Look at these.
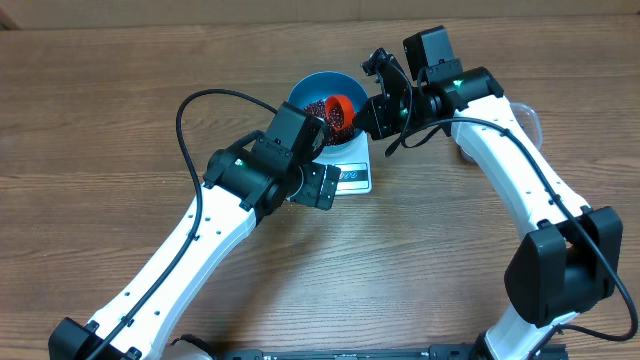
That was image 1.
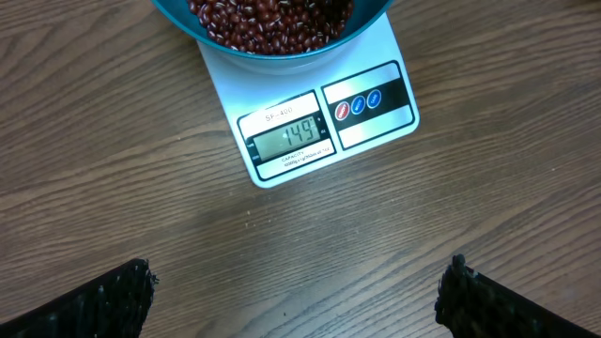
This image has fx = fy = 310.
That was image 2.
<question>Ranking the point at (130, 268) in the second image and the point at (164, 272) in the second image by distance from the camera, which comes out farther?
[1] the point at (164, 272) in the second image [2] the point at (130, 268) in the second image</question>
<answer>1</answer>
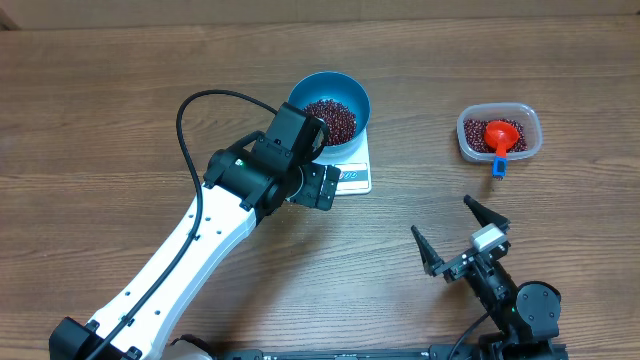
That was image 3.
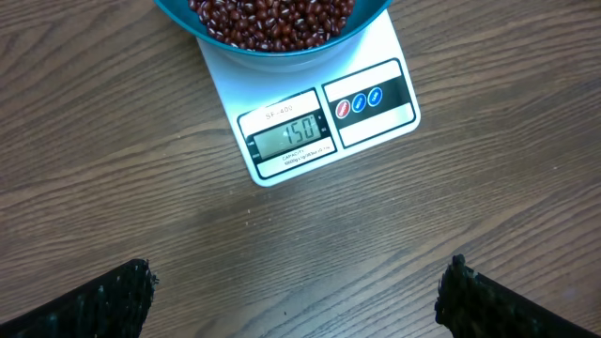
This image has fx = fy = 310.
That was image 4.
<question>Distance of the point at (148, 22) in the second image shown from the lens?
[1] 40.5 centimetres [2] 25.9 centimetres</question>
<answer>2</answer>
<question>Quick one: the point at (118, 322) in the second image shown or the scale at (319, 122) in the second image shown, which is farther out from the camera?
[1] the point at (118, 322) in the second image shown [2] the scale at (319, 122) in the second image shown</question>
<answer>2</answer>
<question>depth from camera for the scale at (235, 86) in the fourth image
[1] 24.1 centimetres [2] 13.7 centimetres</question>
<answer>1</answer>
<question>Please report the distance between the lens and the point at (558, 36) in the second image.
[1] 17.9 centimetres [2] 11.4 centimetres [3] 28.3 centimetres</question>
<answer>3</answer>
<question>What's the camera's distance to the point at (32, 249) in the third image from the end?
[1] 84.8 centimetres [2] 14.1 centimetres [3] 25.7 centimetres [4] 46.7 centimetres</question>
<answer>3</answer>
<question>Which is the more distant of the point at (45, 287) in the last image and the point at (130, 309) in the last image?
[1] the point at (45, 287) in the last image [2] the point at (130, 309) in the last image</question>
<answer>1</answer>
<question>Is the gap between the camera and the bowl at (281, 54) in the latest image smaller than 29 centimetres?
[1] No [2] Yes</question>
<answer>2</answer>
